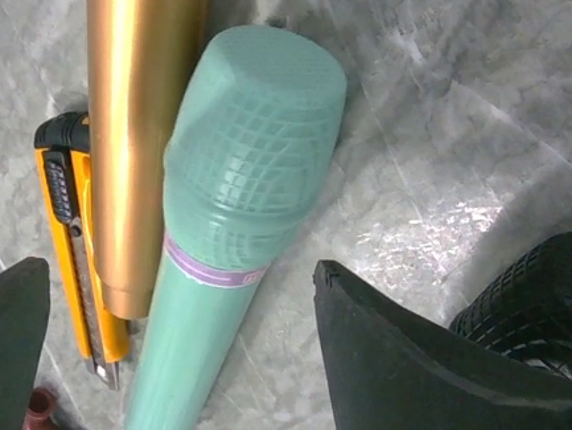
The point at column 393, row 283 or the teal microphone at column 226, row 226, farther from camera?
=> point at column 393, row 283
Between the gold microphone at column 147, row 41 and the point at column 142, row 279, which is at greater depth?
=> point at column 142, row 279
Of the two, the point at column 64, row 95 and the point at column 420, row 84, which one is farther back?
=> point at column 64, row 95
